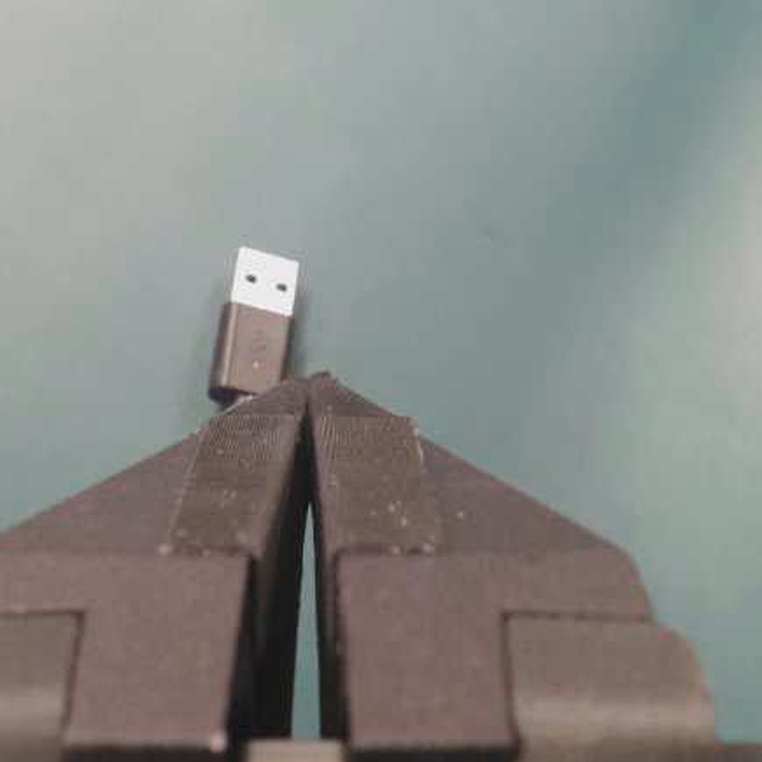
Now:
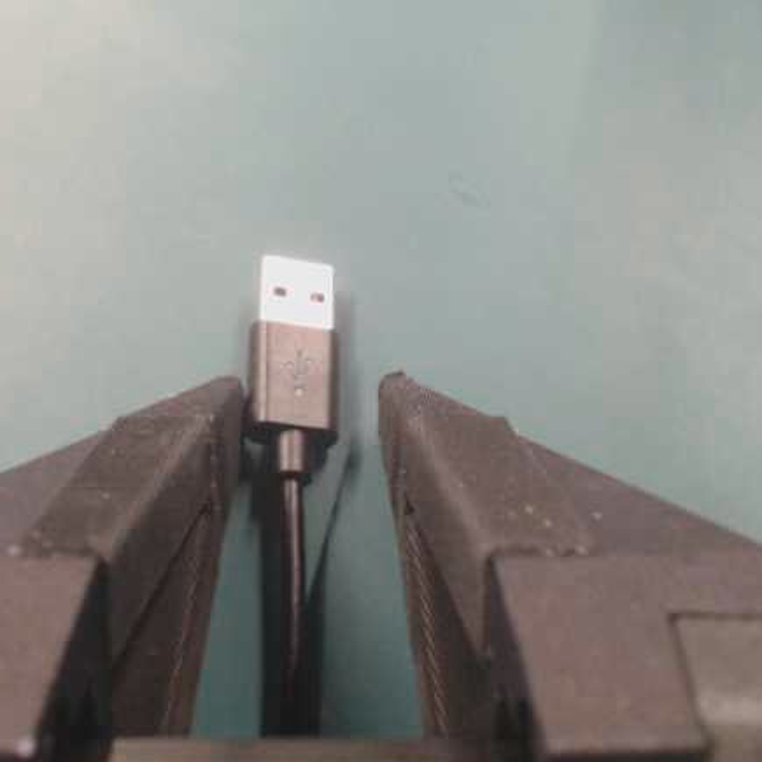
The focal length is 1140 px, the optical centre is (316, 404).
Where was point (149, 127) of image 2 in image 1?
[179, 254]
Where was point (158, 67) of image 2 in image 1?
[193, 208]
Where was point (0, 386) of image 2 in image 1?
[33, 439]
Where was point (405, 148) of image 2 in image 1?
[375, 314]
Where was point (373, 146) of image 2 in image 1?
[351, 307]
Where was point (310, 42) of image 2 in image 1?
[315, 214]
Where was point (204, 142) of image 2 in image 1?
[220, 276]
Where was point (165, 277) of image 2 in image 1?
[176, 378]
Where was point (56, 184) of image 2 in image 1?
[99, 286]
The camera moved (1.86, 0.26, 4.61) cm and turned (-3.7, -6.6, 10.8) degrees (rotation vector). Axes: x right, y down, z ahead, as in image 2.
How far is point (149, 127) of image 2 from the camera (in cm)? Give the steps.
Same point in image 1: (179, 254)
Lens distortion: small
Without the rotation = (179, 254) rotated by (3.7, 6.6, -10.8) degrees = (277, 197)
Disparity in x = 277 - 149 = 128 px
Pixels from centre = 277 - 316 = -39 px
Depth = (focal length × move right - pixels from centre × move ahead) / disparity = (1140 × 1.86 - (-39) × 4.61) / 128 = (2120.4 - (-179.79)) / 128 = 2300.19 / 128 = 18.0 cm
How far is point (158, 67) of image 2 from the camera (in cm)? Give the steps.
Same point in image 1: (193, 208)
Lens distortion: small
Without the rotation = (193, 208) rotated by (3.7, 6.6, -10.8) degrees = (282, 148)
Disparity in x = 282 - 158 = 124 px
Pixels from centre = 282 - 316 = -34 px
Depth = (focal length × move right - pixels from centre × move ahead) / disparity = (1140 × 1.86 - (-34) × 4.61) / 124 = (2120.4 - (-156.74)) / 124 = 2277.14 / 124 = 18.4 cm
